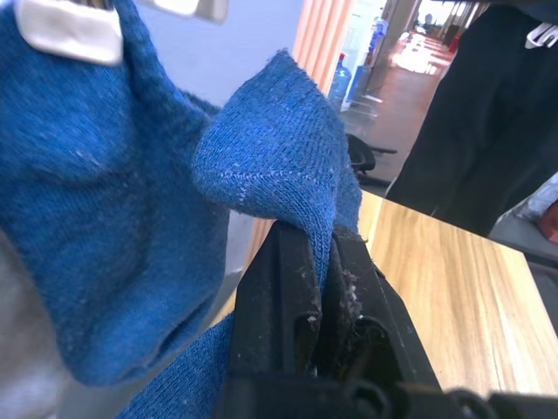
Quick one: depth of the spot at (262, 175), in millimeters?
~81 mm
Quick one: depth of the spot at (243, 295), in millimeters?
~67 mm
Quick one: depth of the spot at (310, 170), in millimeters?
~86 mm
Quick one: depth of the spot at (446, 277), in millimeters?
~372 mm
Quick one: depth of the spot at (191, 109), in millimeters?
~107 mm
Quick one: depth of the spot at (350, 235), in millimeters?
~84 mm
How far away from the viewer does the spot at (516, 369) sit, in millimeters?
~294 mm
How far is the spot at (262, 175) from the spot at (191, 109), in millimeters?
~42 mm
